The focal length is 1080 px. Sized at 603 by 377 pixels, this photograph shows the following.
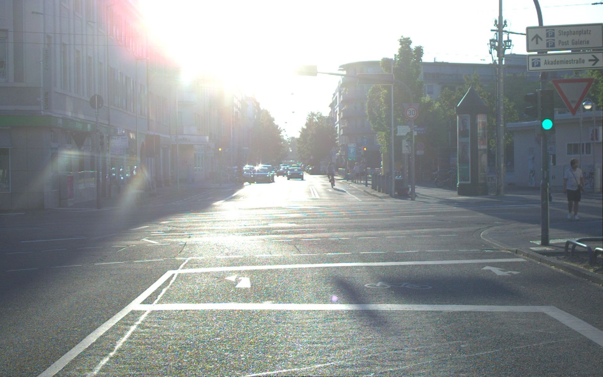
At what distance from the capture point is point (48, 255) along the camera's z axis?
782 inches

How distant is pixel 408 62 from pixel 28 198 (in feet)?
77.7

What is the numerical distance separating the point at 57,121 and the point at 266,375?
35643 millimetres

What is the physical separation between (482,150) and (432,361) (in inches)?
1785

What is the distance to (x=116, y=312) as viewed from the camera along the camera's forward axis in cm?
1176

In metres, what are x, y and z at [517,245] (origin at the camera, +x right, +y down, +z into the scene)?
(4.43, 1.23, 21.91)

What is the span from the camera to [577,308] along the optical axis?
1219 centimetres

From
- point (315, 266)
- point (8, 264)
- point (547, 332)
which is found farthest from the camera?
point (8, 264)

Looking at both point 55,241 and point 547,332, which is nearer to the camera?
point 547,332

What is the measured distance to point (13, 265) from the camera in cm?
1812

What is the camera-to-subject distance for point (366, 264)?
17.2 meters

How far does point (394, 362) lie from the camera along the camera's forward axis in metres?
8.64

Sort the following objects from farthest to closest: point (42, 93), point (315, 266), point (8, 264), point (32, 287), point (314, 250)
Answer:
point (42, 93)
point (314, 250)
point (8, 264)
point (315, 266)
point (32, 287)

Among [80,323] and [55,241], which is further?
[55,241]

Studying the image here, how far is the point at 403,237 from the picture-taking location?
79.8ft

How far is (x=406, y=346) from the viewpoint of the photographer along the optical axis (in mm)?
9512

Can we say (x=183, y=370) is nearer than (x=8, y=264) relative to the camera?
Yes

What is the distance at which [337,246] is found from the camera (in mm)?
21541

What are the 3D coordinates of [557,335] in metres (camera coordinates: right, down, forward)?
(2.43, 1.41, 10.10)

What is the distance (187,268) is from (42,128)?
1085 inches

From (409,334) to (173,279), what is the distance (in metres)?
5.66

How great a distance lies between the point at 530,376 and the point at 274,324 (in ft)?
10.8

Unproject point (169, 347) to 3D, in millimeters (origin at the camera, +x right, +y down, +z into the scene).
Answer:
(-1126, 1392, 9285)
